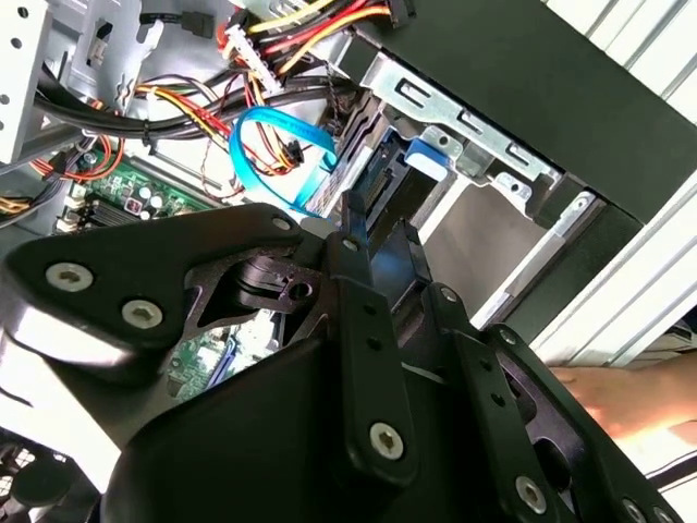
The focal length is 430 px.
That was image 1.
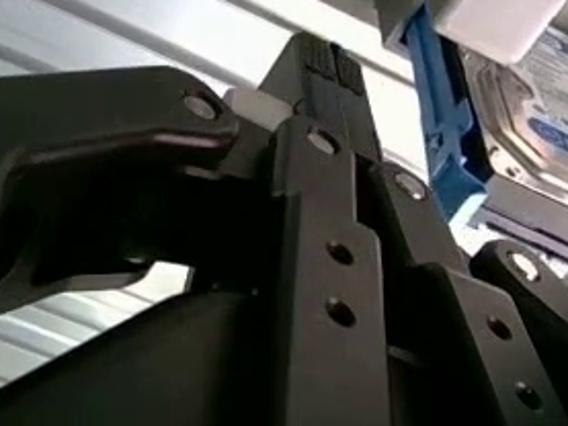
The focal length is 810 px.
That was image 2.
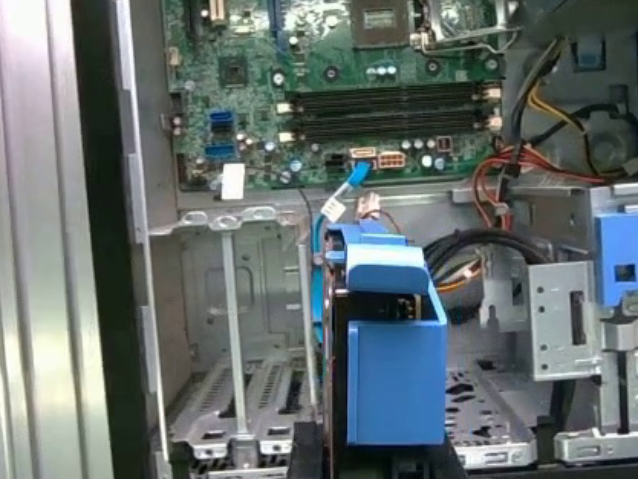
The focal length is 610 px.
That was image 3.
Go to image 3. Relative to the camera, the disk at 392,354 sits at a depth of 11.9 cm.
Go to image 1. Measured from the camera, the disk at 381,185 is 17.6 cm away.
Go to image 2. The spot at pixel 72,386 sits 7.2 cm from the camera.
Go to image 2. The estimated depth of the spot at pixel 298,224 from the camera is 9.8 cm.
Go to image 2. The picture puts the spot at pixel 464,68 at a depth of 27.5 cm.
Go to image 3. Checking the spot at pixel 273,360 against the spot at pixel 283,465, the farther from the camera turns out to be the spot at pixel 273,360.
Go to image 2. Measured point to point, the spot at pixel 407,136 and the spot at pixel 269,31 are 9.0 cm apart.
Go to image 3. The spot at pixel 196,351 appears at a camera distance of 46.9 cm.
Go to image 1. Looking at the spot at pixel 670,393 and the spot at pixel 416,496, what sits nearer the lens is the spot at pixel 416,496.
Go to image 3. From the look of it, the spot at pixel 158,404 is 31.1 cm from the camera.
